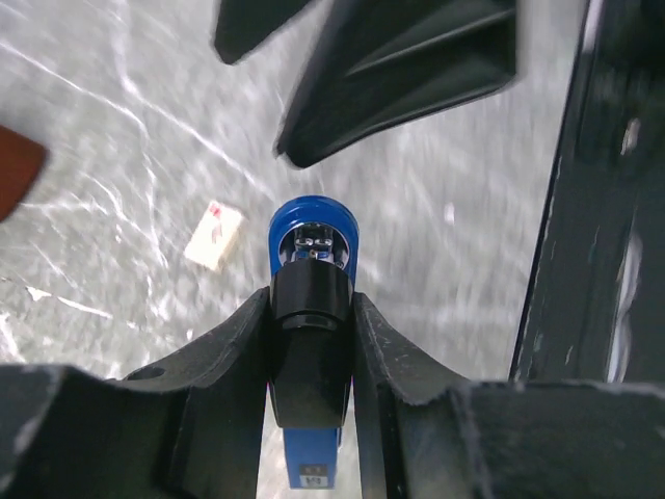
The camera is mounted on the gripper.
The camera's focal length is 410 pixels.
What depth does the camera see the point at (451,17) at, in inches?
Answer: 4.5 in
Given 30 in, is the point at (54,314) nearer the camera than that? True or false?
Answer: True
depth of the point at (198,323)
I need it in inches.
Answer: 13.7 in
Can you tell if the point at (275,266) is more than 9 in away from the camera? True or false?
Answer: False
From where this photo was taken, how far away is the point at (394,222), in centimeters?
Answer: 35.2 cm
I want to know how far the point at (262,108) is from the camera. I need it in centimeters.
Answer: 40.5 cm
